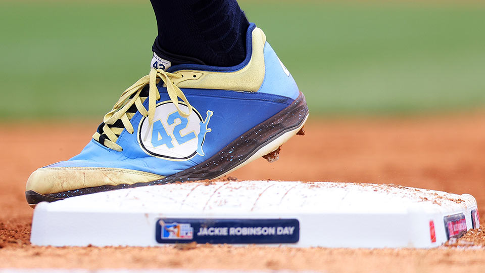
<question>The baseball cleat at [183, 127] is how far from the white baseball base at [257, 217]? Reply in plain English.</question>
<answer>The distance of the white baseball base at [257, 217] from the baseball cleat at [183, 127] is about 0.201m.</answer>
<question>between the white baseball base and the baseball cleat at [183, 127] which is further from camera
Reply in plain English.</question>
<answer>When the white baseball base and the baseball cleat at [183, 127] are compared by camera distance, the farther is the baseball cleat.</answer>
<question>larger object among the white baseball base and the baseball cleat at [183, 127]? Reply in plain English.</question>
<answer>In the comparison of the white baseball base and the baseball cleat at [183, 127], the larger is the white baseball base.</answer>
